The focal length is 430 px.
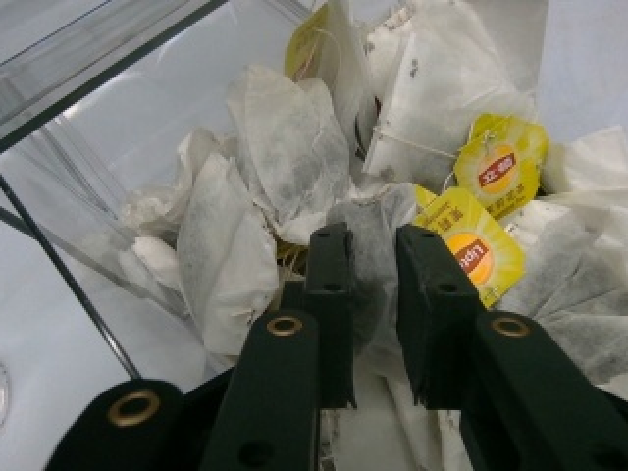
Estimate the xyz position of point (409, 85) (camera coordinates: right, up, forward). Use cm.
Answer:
(2.7, 4.2, 11.8)

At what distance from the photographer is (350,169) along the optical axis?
0.13 meters

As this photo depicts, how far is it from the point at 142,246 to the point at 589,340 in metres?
0.13

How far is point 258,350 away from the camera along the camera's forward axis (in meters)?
0.07

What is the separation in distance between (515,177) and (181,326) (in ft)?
0.45

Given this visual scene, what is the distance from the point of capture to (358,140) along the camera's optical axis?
0.437 ft

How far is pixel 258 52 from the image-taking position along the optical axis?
0.761ft

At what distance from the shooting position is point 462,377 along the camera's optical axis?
0.08m

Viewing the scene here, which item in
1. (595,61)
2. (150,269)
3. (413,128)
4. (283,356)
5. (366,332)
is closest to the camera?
(283,356)

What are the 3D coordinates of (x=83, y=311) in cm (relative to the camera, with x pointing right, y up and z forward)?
(-9.8, -3.2, 18.4)

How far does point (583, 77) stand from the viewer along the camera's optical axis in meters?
0.21

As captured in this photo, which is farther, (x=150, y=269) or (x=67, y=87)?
(x=150, y=269)

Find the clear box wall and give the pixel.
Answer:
[32,126]

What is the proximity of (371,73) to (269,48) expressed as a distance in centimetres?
12.2

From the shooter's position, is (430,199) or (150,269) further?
(150,269)

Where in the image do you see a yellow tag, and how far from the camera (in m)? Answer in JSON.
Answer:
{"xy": [477, 244], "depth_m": 0.111}

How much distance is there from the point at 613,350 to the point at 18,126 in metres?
0.12

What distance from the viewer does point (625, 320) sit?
0.315 feet

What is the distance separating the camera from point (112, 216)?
0.20m
